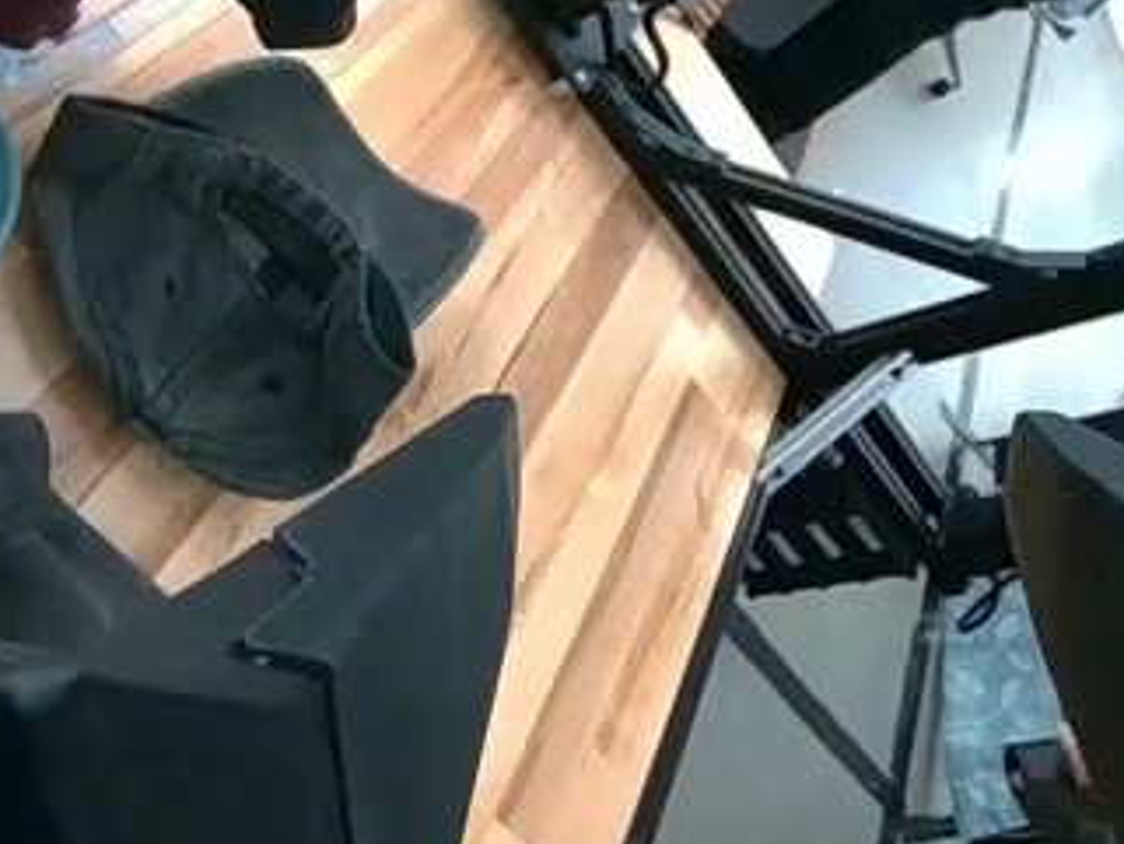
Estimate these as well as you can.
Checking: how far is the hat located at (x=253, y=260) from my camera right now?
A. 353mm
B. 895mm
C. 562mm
C
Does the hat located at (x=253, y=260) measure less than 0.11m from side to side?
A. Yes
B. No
B
